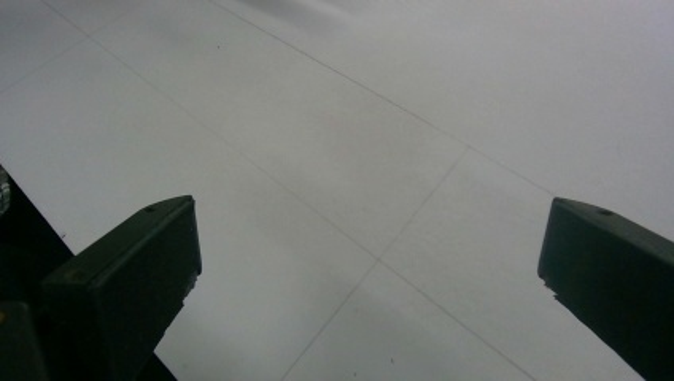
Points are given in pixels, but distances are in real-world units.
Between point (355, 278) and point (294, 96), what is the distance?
13.5 cm

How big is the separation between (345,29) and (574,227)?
24.0cm

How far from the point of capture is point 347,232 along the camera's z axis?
19.7 cm

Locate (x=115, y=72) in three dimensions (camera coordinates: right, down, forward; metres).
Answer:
(-0.173, -0.093, 0.269)

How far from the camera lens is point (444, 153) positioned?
21.6cm

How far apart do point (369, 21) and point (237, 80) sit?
0.376 ft

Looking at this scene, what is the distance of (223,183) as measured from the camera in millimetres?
217

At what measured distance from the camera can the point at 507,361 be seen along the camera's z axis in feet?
0.536

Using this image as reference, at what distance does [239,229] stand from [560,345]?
0.177 metres

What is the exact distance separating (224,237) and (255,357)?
68mm

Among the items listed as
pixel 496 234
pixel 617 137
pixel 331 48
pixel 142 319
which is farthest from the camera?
pixel 331 48

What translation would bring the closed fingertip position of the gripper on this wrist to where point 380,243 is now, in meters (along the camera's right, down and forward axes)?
(0.016, 0.023, 0.081)

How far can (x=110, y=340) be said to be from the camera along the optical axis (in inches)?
2.27

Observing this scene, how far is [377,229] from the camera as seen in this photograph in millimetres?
197

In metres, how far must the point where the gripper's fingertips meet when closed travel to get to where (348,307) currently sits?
0.086

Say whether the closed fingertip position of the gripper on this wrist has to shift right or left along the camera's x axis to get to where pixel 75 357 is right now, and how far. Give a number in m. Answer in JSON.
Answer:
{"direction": "left", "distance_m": 0.052}

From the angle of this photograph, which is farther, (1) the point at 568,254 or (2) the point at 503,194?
(2) the point at 503,194

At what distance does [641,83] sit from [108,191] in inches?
14.04

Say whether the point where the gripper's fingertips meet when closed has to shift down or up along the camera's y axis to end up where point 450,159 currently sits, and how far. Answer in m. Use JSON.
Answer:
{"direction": "up", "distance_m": 0.025}

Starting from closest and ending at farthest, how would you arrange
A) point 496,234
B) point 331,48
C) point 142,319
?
point 142,319 → point 496,234 → point 331,48

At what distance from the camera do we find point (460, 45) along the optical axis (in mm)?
257

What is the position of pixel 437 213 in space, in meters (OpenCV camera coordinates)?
(0.058, 0.014, 0.199)

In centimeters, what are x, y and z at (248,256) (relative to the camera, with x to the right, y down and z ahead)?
(-4.9, 3.8, 19.5)

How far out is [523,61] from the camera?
24.6cm

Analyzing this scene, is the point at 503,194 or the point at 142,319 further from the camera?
the point at 503,194

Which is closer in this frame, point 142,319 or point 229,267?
point 142,319

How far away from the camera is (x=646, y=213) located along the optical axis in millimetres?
190
